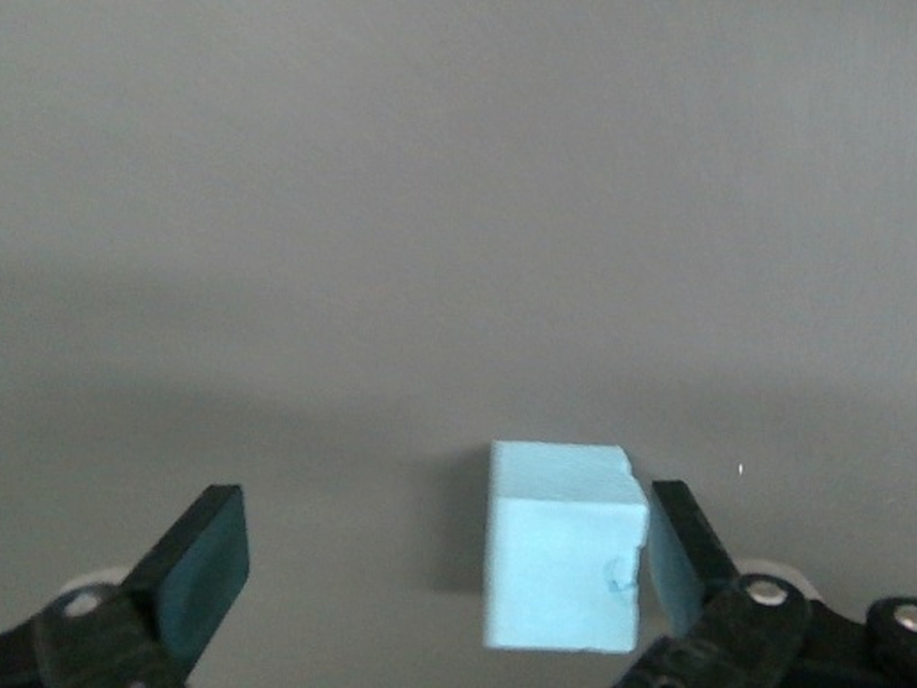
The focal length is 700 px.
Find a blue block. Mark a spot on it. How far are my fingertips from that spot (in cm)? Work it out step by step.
Where the fingertips would meet: at (450, 528), depth ≈ 16.4 cm
Blue block: at (565, 545), depth ≈ 25.9 cm
Ahead = object depth - fingertip depth = 25.9 - 16.4 = 9.5 cm
Right of the fingertips ≈ 3.7 cm
Down from the fingertips ≈ 4.3 cm
Straight-line distance = sqrt(ahead^2 + right^2 + down^2) = sqrt(9.5^2 + 3.7^2 + 4.3^2) = 11.1 cm
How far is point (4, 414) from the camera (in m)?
0.32
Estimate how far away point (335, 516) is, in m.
0.33
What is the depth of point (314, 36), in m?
0.30
